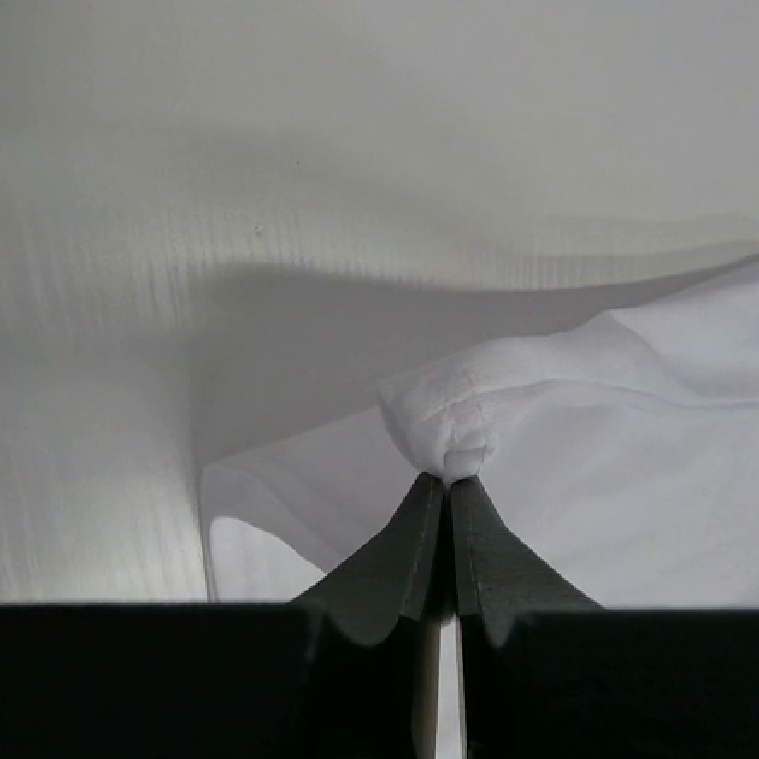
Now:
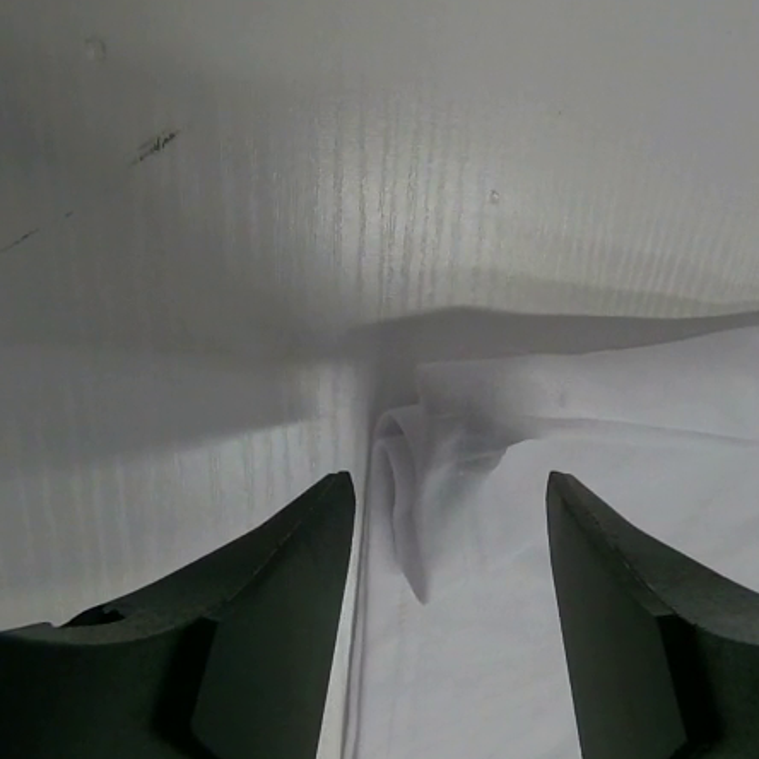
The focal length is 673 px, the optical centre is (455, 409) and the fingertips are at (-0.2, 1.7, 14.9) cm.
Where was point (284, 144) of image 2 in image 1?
[70, 208]
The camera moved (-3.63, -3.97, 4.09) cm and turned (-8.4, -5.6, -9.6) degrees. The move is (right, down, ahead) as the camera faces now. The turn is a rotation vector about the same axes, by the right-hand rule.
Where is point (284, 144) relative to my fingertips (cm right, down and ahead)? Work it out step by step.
Match in image 1: (70, 208)
Lens distortion: small
Without the rotation = (70, 208) rotated by (8.4, 5.6, 9.6) degrees = (179, 49)
Parallax in x = 179 - 284 = -105 px
Pixels from centre = 179 - 455 = -276 px
Depth = (focal length × move right - pixels from centre × move ahead) / parallax = (673 × (-3.63) - (-276) × 4.09) / (-105) = (-2442.99 - (-1128.84)) / (-105) = -1314.15 / (-105) = 12.5 cm
Right of the camera = (x - centre x) × depth / focal length = (284 - 455) × 12.5 / 673 = -3.2 cm
Down from the camera = (y - centre y) × depth / focal length = (144 - 409) × 12.5 / 673 = -4.9 cm
Offset = (right, down, depth) - fingertips = (-3.2, -4.9, 12.5) - (-0.2, 1.7, 14.9) = (-3.0, -6.6, -2.4) cm
If I closed now, would that point be between the fingertips? no
